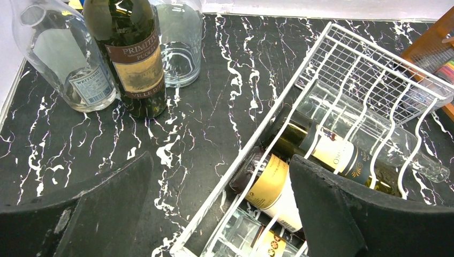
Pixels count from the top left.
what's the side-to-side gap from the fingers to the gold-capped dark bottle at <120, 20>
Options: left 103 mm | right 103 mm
left 103 mm
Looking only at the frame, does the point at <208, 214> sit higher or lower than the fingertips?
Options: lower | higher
lower
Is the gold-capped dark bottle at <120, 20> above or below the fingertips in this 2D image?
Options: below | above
above
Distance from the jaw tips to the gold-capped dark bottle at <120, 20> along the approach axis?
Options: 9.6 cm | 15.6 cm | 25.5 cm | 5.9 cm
15.6 cm
